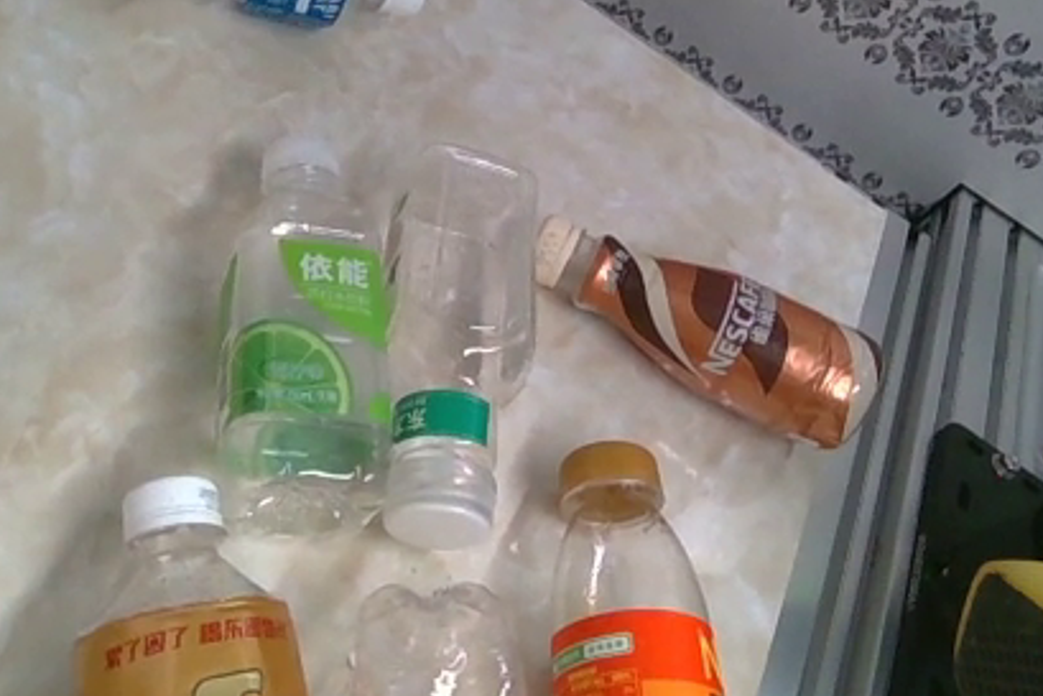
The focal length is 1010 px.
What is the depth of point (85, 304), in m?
0.387
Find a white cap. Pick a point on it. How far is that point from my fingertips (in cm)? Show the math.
Where the fingertips would meet: at (463, 603), depth ≈ 9.4 cm
White cap: at (161, 503), depth ≈ 30.9 cm
Forward = object depth - fingertip depth = 30.9 - 9.4 = 21.5 cm
Right of the fingertips ≈ -9.1 cm
Down from the fingertips ≈ 4.8 cm
Distance = √(forward² + right² + down²) = √(21.5² + (-9.1)² + 4.8²) = 23.8 cm
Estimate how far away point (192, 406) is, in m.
0.379
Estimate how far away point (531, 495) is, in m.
0.413
